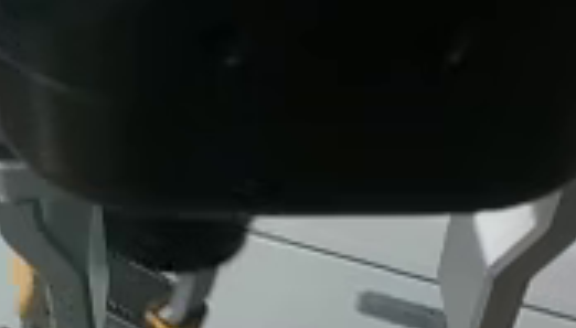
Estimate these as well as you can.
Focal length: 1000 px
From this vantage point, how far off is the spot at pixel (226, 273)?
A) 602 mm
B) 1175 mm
B) 1175 mm
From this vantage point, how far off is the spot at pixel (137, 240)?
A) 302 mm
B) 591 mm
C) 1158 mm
A) 302 mm
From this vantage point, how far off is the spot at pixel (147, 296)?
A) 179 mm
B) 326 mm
B) 326 mm
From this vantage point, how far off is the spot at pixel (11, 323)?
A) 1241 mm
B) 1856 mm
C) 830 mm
A) 1241 mm
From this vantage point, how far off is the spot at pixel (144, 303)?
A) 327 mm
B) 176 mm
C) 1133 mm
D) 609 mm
A) 327 mm
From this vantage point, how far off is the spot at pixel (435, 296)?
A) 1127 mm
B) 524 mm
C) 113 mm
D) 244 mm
A) 1127 mm
